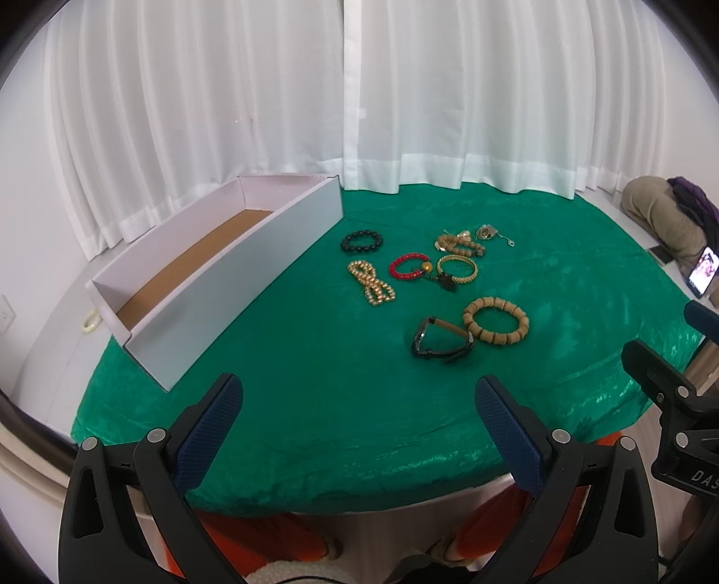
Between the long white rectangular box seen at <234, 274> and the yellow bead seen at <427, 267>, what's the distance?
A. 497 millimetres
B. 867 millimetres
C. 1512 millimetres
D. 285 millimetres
D
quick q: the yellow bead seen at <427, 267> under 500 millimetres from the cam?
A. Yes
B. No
A
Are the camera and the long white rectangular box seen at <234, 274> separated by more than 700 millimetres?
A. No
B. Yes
A
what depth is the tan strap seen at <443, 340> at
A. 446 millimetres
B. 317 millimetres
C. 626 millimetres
B
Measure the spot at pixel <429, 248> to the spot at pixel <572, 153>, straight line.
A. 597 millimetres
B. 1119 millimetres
A
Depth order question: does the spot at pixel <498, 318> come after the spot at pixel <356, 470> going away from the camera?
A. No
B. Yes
B
